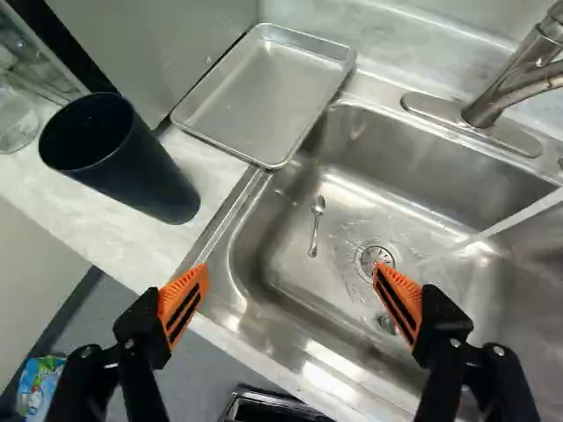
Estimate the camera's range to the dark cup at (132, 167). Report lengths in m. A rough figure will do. 0.20 m
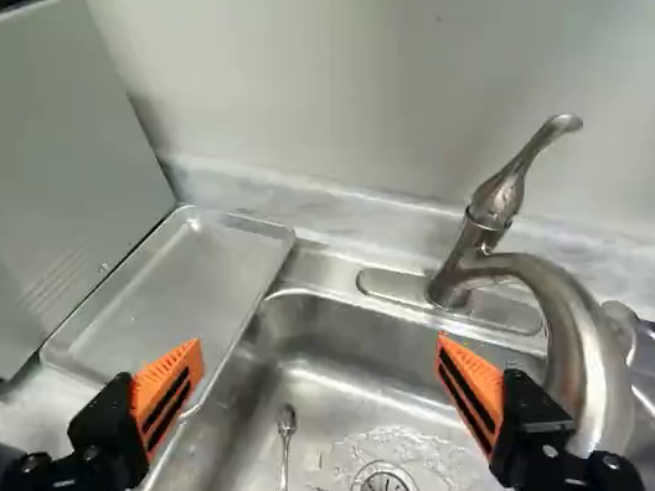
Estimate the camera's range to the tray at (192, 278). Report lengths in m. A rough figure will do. 0.46 m
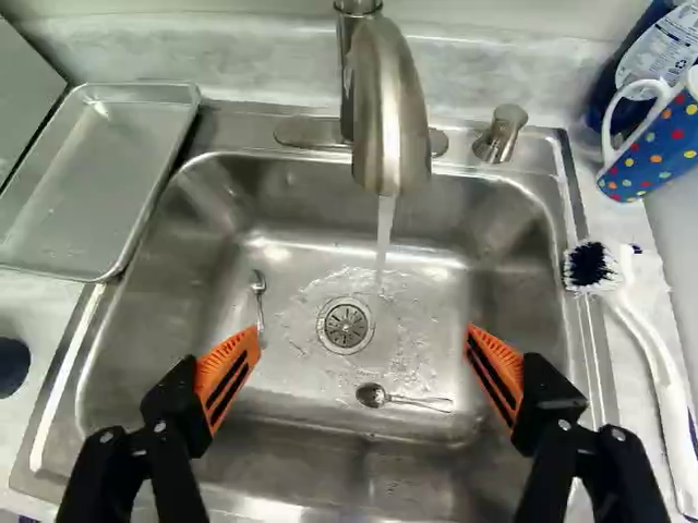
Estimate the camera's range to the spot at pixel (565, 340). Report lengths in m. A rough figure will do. 0.29 m
